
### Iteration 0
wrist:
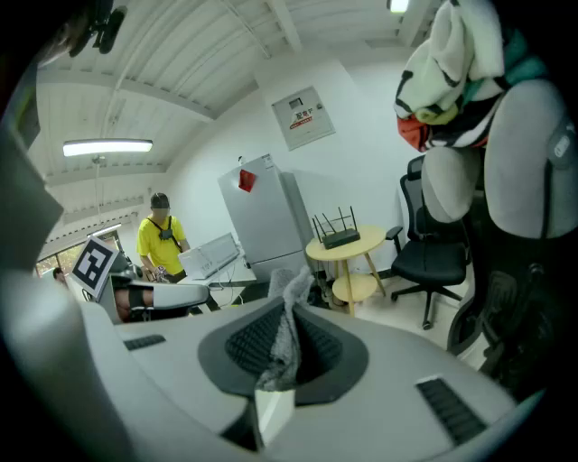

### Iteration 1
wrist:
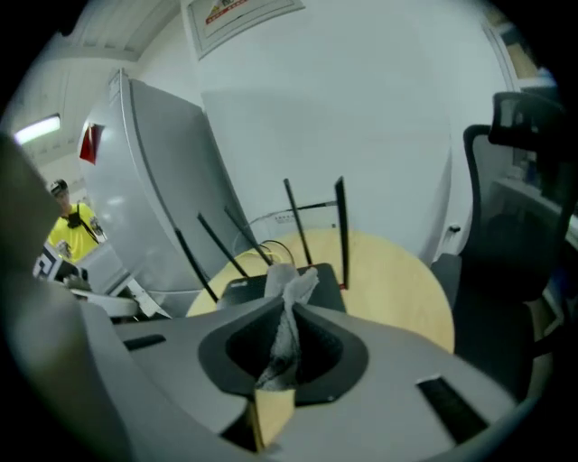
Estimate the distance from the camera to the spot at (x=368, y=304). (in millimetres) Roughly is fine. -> 210
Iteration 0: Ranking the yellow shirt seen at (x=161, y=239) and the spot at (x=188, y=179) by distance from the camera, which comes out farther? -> spot at (x=188, y=179)
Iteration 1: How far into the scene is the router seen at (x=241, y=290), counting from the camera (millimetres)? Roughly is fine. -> 276
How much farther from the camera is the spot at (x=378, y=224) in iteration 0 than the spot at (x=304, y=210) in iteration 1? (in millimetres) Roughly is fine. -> 686
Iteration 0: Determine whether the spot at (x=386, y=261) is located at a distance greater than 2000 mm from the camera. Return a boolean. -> false
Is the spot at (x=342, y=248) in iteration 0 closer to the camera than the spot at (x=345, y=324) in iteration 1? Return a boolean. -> false
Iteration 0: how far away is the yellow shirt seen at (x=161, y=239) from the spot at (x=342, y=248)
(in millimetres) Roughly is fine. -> 1771
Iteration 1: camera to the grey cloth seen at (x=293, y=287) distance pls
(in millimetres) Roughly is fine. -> 113
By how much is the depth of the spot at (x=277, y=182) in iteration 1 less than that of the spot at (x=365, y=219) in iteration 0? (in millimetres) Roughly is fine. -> 722
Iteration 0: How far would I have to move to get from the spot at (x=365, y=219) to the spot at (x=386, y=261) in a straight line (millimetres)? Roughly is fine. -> 534
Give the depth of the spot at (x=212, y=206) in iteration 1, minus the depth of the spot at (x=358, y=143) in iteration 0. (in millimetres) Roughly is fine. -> -469
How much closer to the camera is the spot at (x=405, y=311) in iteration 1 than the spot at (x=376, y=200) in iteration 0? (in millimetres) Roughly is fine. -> 994
